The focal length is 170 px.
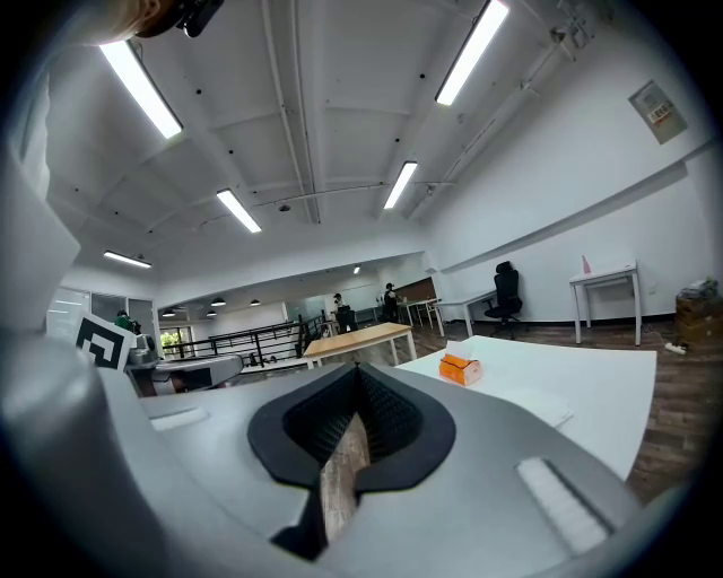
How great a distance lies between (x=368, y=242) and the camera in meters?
3.70

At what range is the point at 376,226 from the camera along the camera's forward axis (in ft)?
12.45

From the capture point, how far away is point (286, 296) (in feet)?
13.36

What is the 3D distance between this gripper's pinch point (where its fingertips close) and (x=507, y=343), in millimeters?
835

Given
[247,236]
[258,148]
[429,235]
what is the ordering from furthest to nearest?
[429,235] > [247,236] > [258,148]

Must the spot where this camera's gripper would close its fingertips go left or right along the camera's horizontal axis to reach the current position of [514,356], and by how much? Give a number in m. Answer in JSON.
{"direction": "right", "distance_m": 0.577}

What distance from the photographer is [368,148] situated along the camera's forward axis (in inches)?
80.64

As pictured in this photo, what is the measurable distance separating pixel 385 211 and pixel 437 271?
1.83 metres

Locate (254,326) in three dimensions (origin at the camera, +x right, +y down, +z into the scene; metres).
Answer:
(-2.765, 1.167, 3.869)

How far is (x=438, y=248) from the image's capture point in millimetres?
3622

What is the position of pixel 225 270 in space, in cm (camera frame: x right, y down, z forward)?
(-287.8, -22.7, 301.0)

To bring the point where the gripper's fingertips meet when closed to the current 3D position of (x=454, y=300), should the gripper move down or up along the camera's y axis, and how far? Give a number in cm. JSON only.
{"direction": "down", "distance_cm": 27.5}

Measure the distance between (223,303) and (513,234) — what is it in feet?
20.75

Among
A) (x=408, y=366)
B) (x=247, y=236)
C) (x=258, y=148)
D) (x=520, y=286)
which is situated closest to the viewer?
(x=408, y=366)

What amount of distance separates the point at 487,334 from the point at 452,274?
5.130 ft

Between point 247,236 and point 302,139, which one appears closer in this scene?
point 302,139

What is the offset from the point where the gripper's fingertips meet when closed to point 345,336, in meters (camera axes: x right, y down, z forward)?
(-0.202, 0.597, 1.823)

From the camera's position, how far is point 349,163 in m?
2.27

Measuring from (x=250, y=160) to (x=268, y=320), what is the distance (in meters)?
3.53

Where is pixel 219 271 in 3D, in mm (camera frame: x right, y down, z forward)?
(-3014, -204, 2979)

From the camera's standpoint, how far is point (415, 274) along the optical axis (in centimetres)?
467.8

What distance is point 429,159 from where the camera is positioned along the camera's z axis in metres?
2.30

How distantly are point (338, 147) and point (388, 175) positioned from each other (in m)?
1.06

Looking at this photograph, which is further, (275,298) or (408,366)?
(275,298)

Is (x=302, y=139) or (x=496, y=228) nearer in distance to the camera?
(x=302, y=139)

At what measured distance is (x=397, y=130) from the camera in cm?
178.5

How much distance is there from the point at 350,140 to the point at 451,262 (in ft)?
9.48
